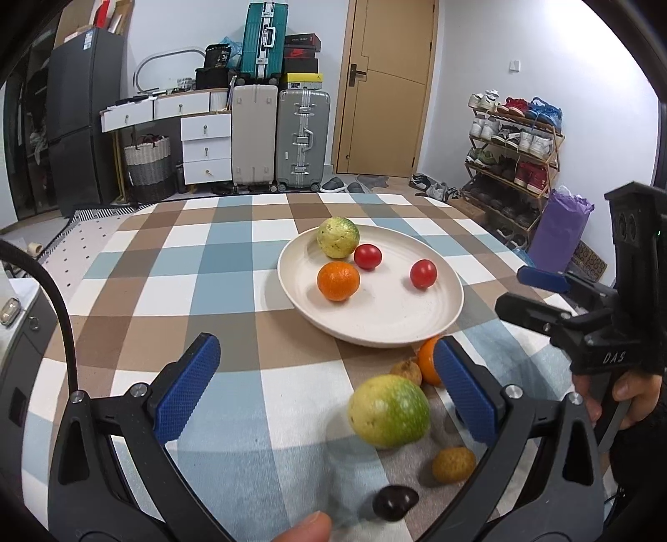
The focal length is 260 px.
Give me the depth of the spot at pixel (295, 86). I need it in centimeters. 146.0
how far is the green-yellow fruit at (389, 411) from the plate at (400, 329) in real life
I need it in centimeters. 11.4
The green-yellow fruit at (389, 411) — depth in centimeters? 11.8
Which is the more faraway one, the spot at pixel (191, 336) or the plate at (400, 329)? plate at (400, 329)
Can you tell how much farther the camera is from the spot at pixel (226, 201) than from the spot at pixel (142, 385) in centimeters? 37.4
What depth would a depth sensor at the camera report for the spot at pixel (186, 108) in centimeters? 124.0
